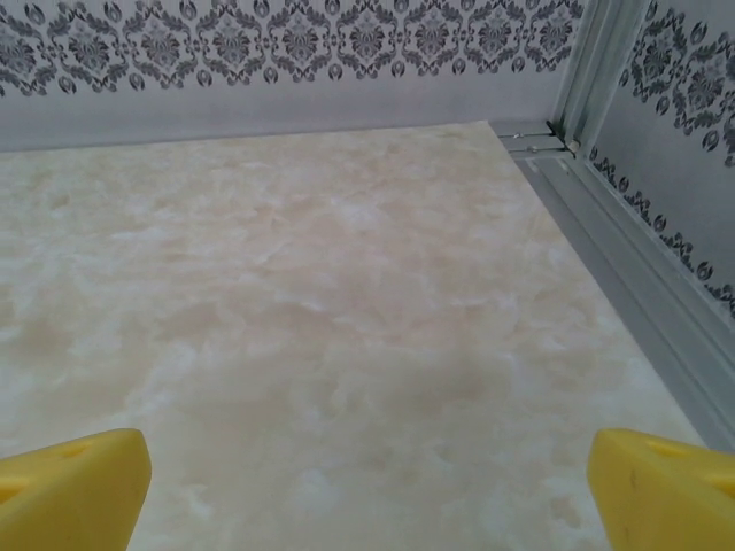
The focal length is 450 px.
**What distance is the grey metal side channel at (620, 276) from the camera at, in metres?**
The grey metal side channel at (620, 276) sits about 0.305m away.

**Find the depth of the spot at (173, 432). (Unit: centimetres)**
I'd estimate 21.3cm.

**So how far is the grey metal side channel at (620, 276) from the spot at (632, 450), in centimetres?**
~26.0cm

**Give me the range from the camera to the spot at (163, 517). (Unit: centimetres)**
The spot at (163, 517) sits about 18.8cm away.

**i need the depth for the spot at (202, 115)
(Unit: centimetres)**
Approximately 41.5cm.

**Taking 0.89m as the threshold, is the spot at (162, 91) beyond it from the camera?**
no

